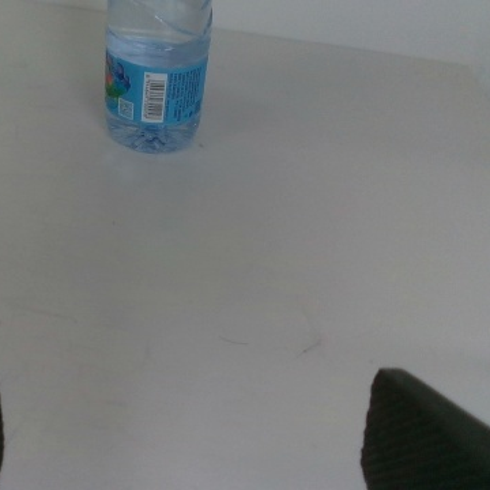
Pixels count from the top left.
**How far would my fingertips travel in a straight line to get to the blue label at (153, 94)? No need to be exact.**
0.28 m

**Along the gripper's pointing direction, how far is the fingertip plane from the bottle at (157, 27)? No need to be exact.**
0.28 m

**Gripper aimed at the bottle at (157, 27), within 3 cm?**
no

